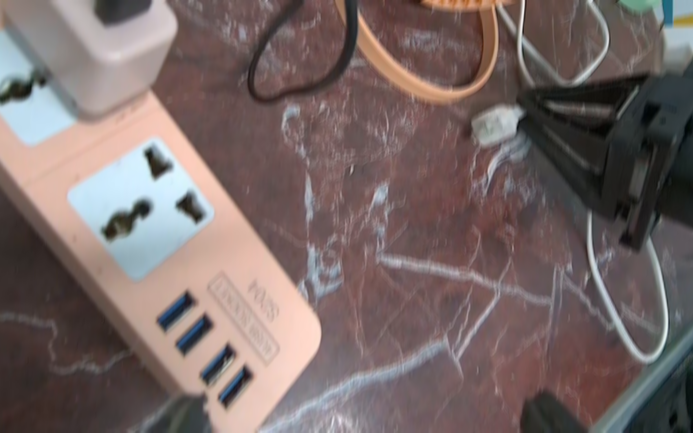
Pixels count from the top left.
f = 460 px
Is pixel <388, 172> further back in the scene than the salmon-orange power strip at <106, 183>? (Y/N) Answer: Y.
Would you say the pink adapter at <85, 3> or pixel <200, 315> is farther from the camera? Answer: Pixel <200, 315> is further.
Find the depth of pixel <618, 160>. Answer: Its depth is about 248 mm.
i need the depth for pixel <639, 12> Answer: I'd say 503 mm.
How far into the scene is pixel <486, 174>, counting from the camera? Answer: Maybe 304 mm.
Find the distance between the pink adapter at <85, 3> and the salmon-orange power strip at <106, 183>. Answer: 57 mm
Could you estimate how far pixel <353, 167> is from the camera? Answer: It's about 245 mm away.
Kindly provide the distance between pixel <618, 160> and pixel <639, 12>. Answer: Best guess: 374 mm.
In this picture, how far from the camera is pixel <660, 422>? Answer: Depth: 344 mm.
